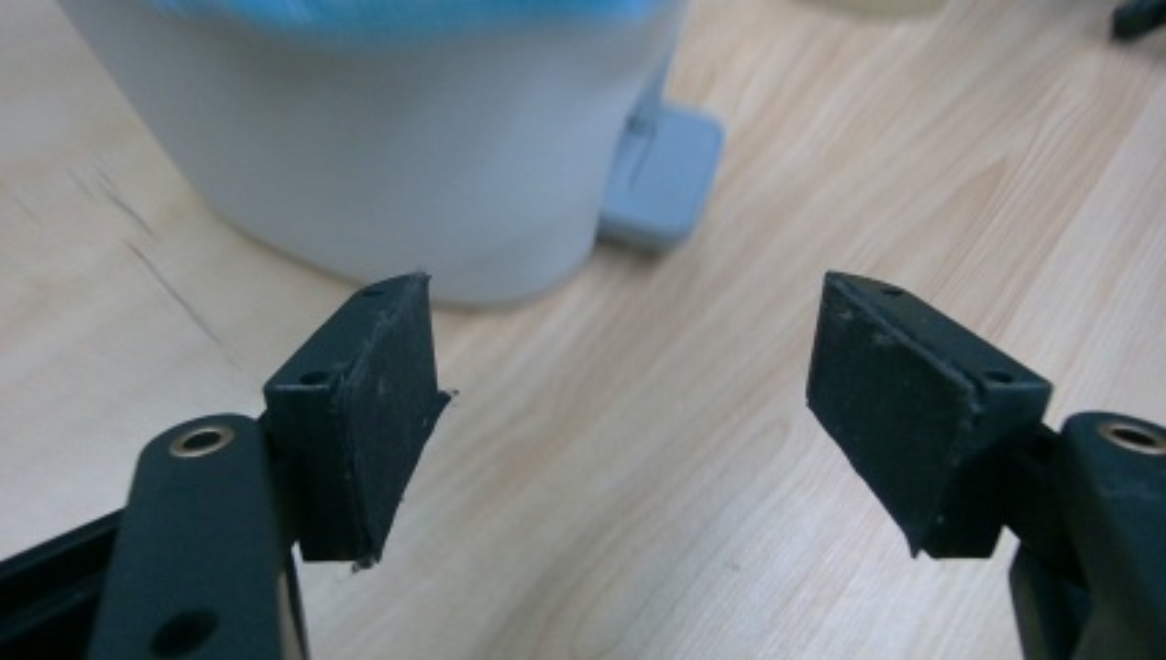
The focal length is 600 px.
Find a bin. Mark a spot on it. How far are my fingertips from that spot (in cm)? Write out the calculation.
Where the fingertips would meet: at (636, 341), depth ≈ 11.2 cm
Bin: at (416, 152), depth ≈ 15.3 cm
Forward = object depth − fingertip depth = 15.3 − 11.2 = 4.1 cm
Right of the fingertips ≈ -5.3 cm
Down from the fingertips ≈ -4.8 cm
Straight-line distance = √(forward² + right² + down²) = √(4.1² + (-5.3)² + (-4.8)²) = 8.2 cm
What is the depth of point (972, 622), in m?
0.18
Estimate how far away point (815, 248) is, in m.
0.25
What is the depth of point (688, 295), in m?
0.23
